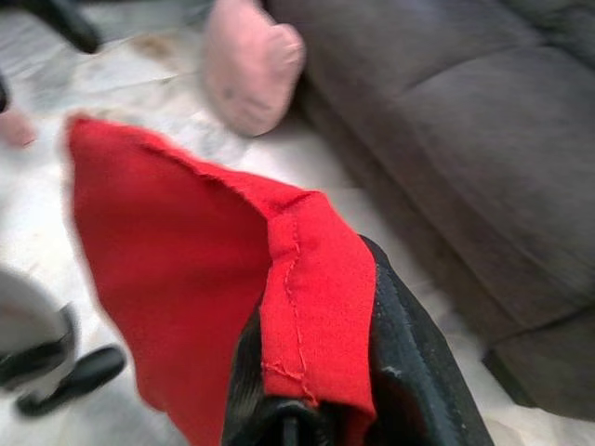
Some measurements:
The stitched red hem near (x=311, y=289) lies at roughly 6 centimetres from the camera.
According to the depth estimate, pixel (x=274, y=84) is 97 centimetres from the camera.
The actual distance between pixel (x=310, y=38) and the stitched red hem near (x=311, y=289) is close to 97 centimetres.
